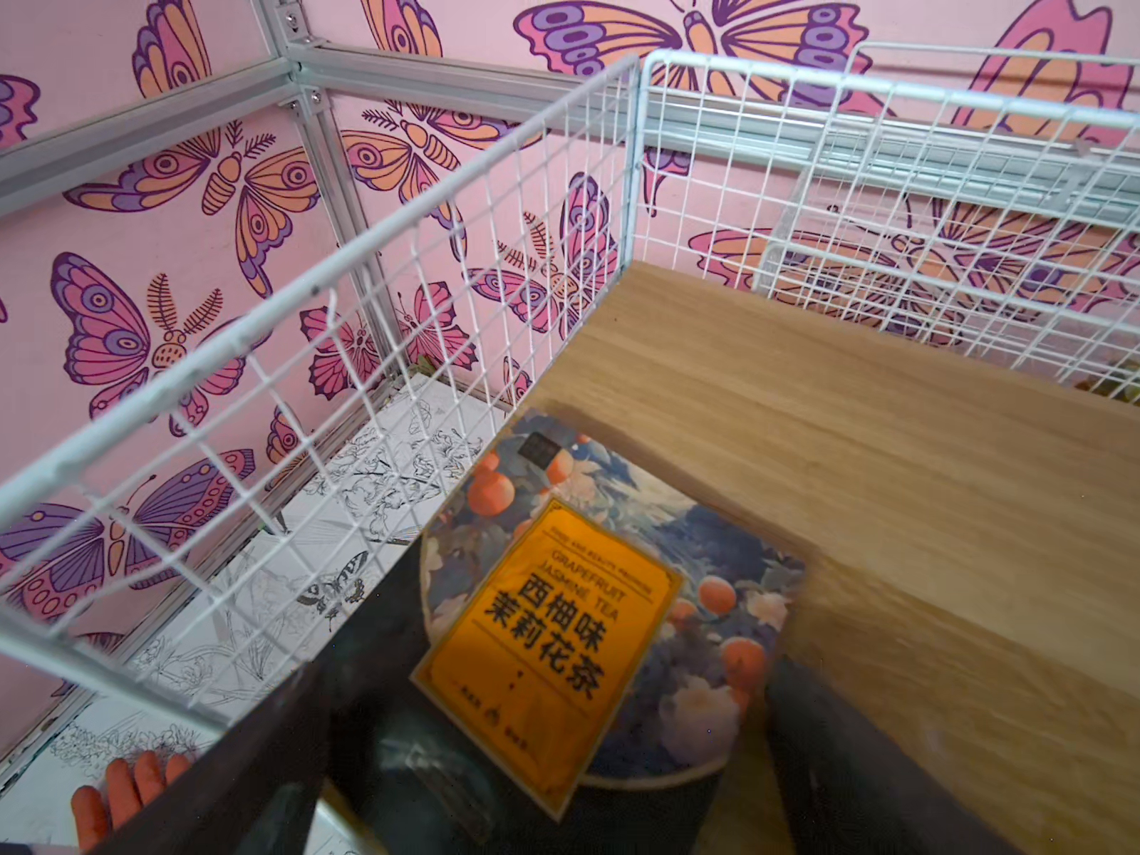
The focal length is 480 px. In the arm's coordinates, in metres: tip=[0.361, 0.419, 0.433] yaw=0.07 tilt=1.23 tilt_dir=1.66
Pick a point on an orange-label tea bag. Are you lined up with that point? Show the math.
Orange-label tea bag: at (563, 614)
Going straight down, the gripper lands at: (549, 693)
Error right in the image ≈ 0.003 m
Error up in the image ≈ 0.015 m
Image right, in the arm's axes = (cos(yaw), sin(yaw)) = (cos(0.07), sin(0.07)) = (0.998, 0.070)
Image up, in the arm's axes = (-sin(yaw), cos(yaw)) = (-0.070, 0.998)
Move = error right · image right + error up · image up = 0.003 · (0.998, 0.070) + 0.015 · (-0.070, 0.998) = (0.002, 0.015) m
New position = tip + move = (0.361, 0.419) + (0.002, 0.015) = (0.363, 0.434) m
Distance to move = √(0.002² + 0.015²) = 0.015 m
Lined up (within 0.02 m)? 0.015 < 0.02, so yes
